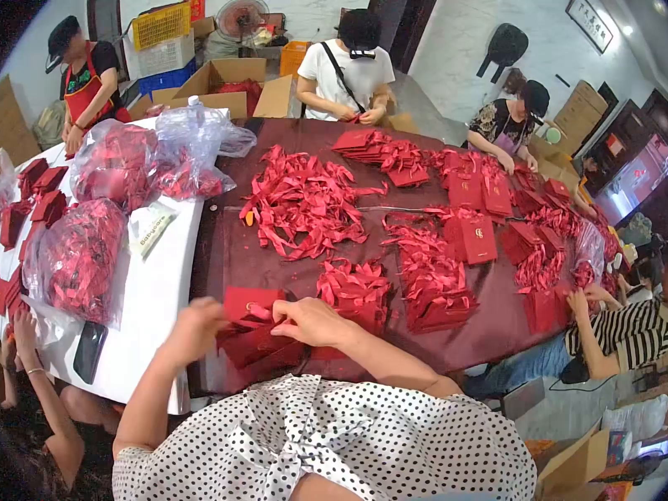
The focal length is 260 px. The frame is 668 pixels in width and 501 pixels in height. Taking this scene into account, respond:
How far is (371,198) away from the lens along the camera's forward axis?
0.802 m

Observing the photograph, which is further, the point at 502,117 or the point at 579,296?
the point at 502,117

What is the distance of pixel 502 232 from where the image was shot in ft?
2.517

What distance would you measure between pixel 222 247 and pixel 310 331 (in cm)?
38.4

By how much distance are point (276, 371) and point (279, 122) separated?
0.954 meters

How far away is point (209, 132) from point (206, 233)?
0.910 ft

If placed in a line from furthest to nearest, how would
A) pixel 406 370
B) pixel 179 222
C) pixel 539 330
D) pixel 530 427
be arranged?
pixel 530 427 → pixel 539 330 → pixel 179 222 → pixel 406 370

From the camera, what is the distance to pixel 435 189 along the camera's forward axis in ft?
2.884

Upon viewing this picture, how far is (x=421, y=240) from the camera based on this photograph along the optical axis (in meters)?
0.662

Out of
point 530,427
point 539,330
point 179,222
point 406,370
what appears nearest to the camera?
point 406,370

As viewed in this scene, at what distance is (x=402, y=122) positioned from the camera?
1.970 m

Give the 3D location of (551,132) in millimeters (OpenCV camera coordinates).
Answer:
(2985, -1657, 2292)

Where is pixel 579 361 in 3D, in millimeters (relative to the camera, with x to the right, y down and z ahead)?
(864, 406, 520)

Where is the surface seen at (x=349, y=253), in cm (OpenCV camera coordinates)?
(4.2, 0.7, 68.9)

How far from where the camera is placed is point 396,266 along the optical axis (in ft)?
2.241

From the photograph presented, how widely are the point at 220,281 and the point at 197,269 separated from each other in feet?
0.224

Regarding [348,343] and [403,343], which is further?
[403,343]

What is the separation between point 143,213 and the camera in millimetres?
523

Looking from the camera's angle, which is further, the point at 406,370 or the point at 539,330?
the point at 539,330

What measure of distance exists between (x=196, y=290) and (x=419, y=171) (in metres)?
0.808

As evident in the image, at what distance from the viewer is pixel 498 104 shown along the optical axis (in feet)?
3.472

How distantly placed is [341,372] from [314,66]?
4.080 ft

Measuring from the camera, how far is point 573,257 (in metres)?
0.917
